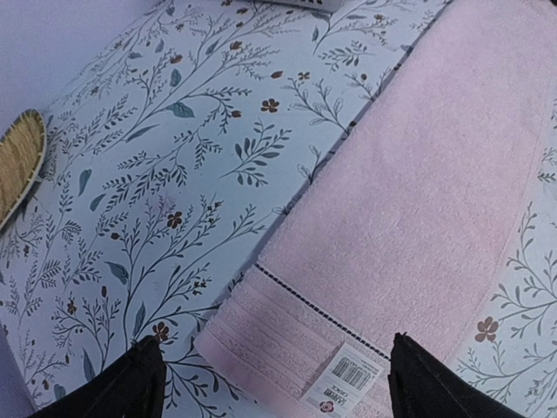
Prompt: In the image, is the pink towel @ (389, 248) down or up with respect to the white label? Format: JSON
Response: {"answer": "up"}

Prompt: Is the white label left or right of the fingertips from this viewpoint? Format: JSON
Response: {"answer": "right"}

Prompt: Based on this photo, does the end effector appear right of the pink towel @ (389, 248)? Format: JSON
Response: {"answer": false}

